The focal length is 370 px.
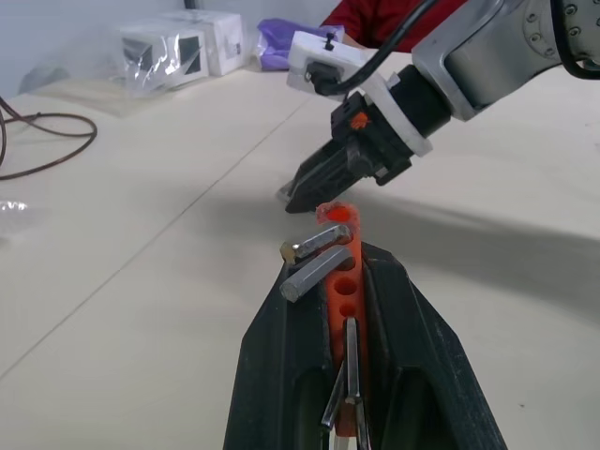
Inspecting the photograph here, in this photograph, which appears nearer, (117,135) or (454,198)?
(454,198)

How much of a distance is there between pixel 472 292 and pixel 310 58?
0.175 metres

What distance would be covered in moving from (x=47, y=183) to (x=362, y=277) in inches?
14.20

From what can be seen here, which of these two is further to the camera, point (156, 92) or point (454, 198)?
point (156, 92)

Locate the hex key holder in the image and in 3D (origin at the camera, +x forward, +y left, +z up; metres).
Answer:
(339,272), at (0.077, -0.008, -0.009)

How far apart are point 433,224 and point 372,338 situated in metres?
0.235

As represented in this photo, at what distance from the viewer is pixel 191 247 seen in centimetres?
26.9

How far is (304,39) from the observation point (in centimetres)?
22.6

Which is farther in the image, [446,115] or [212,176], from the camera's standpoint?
[212,176]

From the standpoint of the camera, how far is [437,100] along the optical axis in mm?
233

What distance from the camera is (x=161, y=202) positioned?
31.2cm

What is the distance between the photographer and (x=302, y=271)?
70 millimetres

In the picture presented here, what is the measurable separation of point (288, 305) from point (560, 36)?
218mm

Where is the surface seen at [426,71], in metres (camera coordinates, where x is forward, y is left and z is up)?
(0.225, -0.077, 0.097)

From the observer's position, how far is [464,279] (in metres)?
0.239

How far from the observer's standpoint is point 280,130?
0.420 meters

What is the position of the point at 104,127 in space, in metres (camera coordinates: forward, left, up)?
(0.434, 0.232, 0.122)

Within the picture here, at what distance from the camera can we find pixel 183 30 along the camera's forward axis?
1.654 ft
